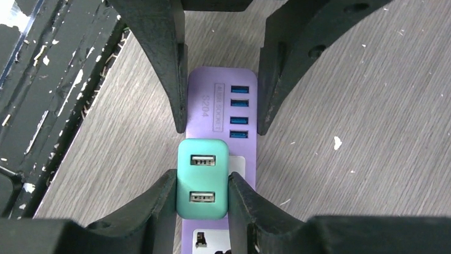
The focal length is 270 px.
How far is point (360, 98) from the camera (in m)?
0.216
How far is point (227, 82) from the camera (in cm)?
18.2
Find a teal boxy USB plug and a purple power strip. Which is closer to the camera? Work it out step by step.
Teal boxy USB plug: at (203, 153), depth ≈ 13.2 cm
Purple power strip: at (212, 81), depth ≈ 18.2 cm
Comparison: 13.2 < 18.2
Closer to the camera: teal boxy USB plug
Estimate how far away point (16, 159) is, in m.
0.209
